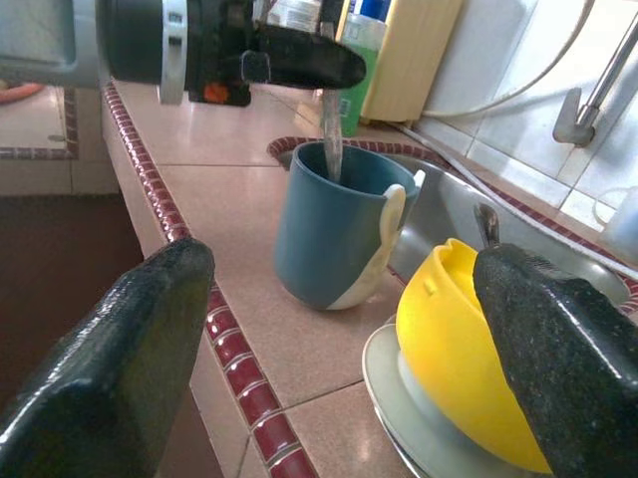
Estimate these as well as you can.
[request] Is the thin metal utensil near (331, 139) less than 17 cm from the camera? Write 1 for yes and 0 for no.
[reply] 0
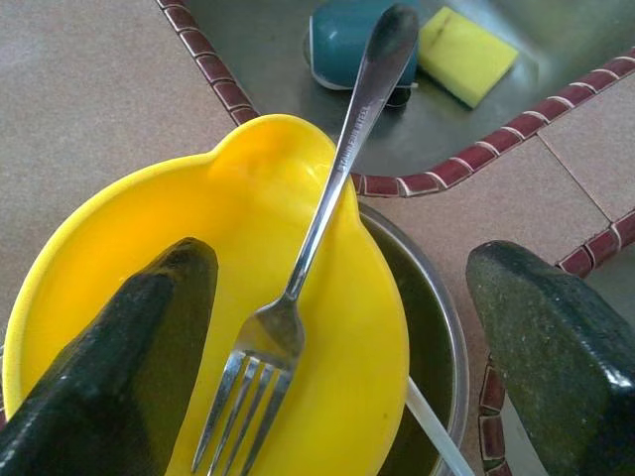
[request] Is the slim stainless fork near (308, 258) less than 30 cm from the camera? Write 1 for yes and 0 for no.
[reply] 1
